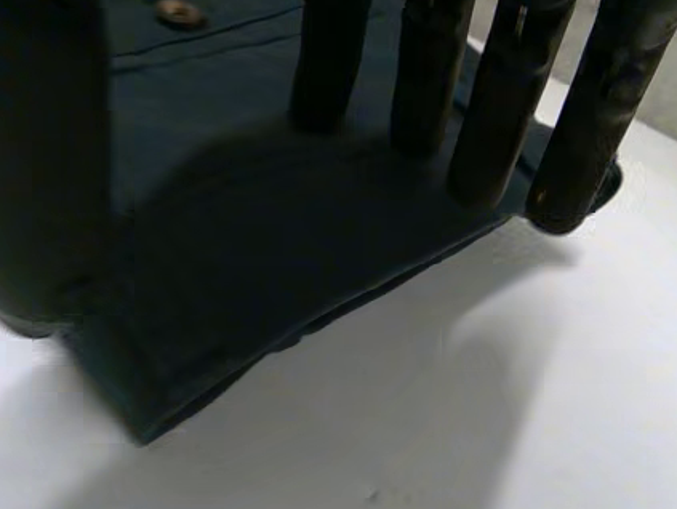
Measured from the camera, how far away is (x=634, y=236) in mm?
314

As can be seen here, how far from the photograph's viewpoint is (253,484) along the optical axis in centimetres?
12.7

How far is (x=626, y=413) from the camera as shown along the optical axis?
0.189 metres

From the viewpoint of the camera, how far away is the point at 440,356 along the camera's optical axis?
180mm

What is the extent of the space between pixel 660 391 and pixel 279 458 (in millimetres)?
139

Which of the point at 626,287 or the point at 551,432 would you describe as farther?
the point at 626,287

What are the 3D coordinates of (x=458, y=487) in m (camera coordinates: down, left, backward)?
(0.054, -0.028, -0.144)

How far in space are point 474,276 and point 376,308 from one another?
51 millimetres

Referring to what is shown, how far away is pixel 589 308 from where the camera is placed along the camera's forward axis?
235 millimetres

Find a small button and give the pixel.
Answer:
(176, 13)

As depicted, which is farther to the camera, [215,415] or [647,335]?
[647,335]

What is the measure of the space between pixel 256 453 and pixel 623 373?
0.133 m

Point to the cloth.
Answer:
(244, 212)

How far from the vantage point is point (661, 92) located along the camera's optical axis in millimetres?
569

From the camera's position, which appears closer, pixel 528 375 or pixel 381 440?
pixel 381 440

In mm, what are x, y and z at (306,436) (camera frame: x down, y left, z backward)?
(41, 7, -141)

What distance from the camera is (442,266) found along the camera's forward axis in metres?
0.217

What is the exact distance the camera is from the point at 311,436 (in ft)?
0.464

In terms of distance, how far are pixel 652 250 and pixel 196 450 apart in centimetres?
25.7
